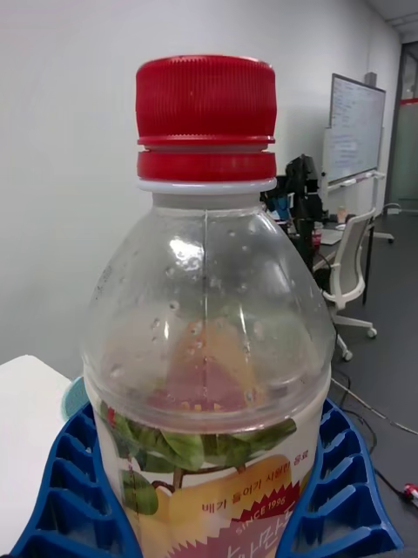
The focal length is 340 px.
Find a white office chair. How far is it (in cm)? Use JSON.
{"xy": [349, 261], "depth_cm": 220.5}
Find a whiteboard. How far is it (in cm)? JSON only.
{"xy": [356, 131], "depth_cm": 345.1}
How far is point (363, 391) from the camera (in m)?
1.911
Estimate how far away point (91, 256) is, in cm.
167.7
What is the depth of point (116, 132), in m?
1.649
